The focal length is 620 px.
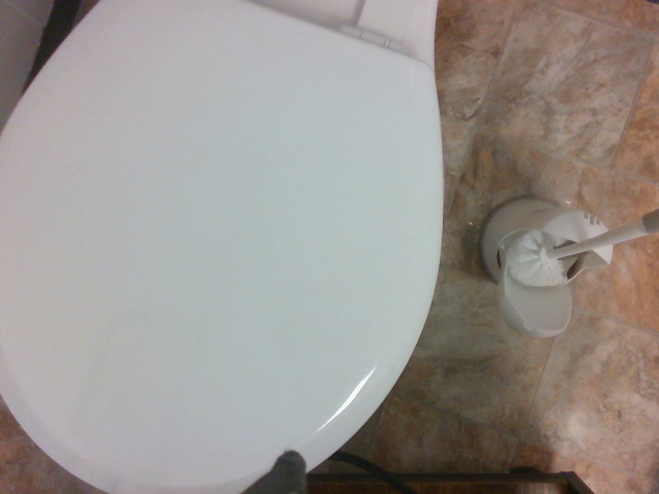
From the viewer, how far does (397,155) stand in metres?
0.482

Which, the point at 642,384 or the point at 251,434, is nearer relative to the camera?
the point at 251,434

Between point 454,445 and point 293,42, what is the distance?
0.878 metres

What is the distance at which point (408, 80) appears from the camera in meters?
0.496

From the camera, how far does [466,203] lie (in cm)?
112.6

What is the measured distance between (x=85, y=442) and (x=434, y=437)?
2.611ft

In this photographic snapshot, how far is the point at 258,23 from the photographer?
48.9 centimetres

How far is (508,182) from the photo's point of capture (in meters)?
1.125

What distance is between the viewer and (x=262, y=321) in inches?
18.43

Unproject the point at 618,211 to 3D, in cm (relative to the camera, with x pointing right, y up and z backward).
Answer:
(51.0, 5.2, -111.8)

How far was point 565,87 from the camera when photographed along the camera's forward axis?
1.122m

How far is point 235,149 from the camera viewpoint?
479mm

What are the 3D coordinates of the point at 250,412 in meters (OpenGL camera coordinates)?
(-0.060, -0.128, -0.468)

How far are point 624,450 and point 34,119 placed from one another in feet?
3.629

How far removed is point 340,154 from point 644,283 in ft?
2.853

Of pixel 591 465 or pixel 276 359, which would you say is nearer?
pixel 276 359
